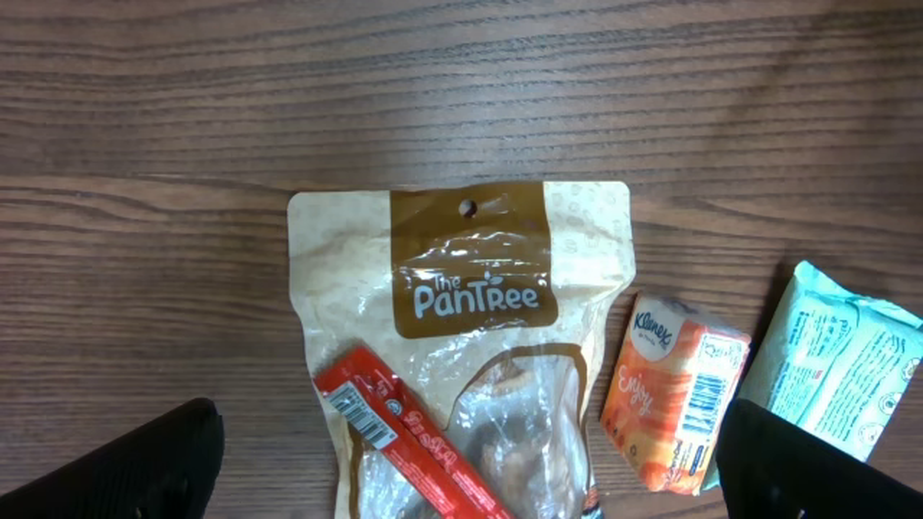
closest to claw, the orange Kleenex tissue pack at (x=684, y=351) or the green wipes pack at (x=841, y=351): orange Kleenex tissue pack
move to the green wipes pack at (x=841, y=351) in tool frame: right by 186 mm, down by 68 mm, forward by 115 mm
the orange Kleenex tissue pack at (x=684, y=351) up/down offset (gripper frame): down by 44 mm
